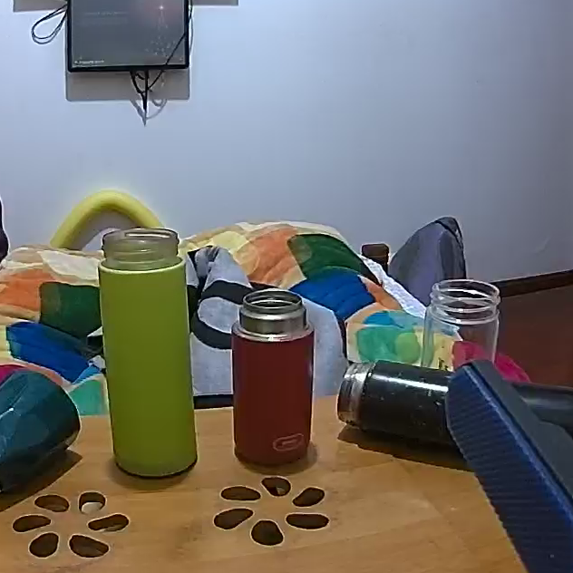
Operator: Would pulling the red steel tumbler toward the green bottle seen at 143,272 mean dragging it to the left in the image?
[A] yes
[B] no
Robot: [A]
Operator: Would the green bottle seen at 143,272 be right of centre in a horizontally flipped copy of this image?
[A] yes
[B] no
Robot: [A]
